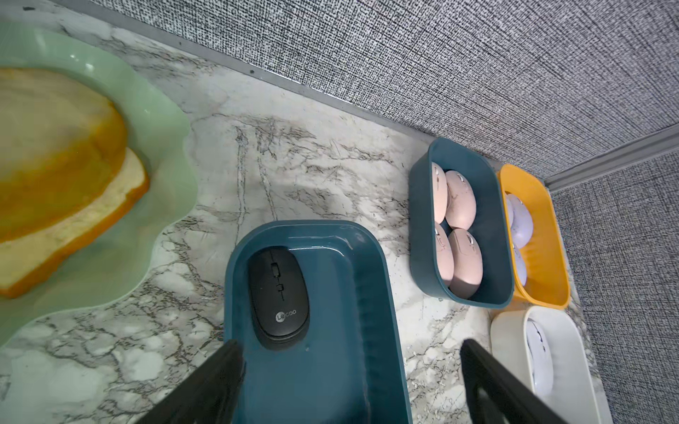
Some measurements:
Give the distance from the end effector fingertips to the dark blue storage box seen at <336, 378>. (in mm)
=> Roughly 207 mm
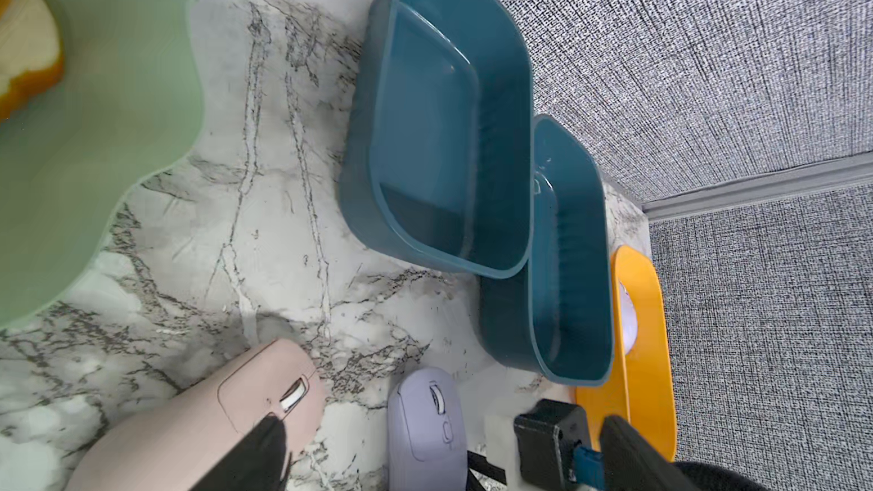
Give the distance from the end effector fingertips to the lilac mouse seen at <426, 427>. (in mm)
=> Roughly 173 mm
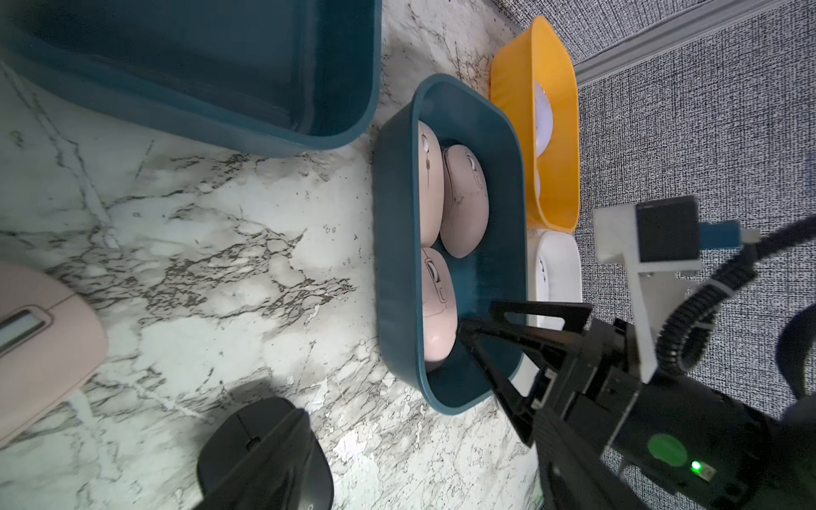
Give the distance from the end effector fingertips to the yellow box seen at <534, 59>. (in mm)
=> Roughly 358 mm
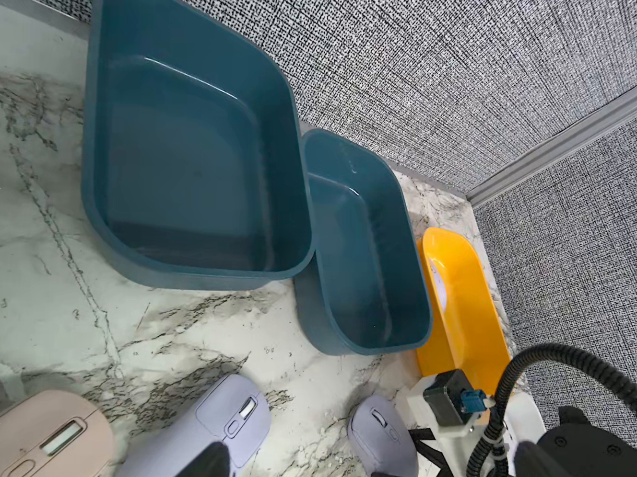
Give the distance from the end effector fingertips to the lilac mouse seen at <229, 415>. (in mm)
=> Roughly 171 mm
